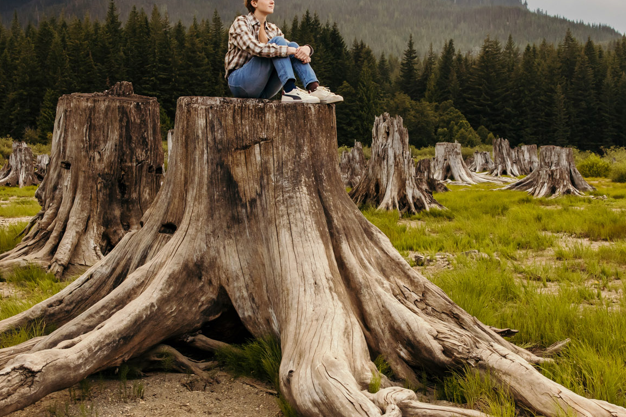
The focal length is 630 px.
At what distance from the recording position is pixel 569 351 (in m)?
3.83

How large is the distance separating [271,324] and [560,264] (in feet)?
14.6

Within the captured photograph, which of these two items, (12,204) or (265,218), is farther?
(12,204)

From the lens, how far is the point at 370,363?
3324mm

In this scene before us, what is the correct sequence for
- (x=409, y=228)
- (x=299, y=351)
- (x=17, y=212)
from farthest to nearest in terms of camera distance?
(x=17, y=212) > (x=409, y=228) > (x=299, y=351)

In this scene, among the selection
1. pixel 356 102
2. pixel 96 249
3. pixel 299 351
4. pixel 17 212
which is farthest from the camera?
pixel 356 102

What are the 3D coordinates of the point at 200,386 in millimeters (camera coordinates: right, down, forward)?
(-657, 1062, 3776)

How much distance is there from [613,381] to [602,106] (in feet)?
257

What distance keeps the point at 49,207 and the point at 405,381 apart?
213 inches

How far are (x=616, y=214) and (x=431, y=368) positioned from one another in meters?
8.54

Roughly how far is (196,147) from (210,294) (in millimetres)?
983

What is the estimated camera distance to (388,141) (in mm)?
13637

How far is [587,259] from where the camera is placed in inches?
289

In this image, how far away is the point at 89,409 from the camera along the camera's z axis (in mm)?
3464

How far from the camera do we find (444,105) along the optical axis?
245ft

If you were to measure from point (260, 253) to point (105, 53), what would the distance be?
73.9 metres

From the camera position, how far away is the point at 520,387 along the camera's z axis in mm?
3155

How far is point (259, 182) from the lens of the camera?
4156mm

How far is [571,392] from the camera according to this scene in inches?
118

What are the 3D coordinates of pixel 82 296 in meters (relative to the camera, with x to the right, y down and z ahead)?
(-1.58, 0.62, 4.49)

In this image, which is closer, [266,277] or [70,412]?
[70,412]

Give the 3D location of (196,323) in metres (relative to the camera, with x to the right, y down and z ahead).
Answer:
(-0.74, 0.75, 4.13)

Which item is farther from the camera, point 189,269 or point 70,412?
point 189,269
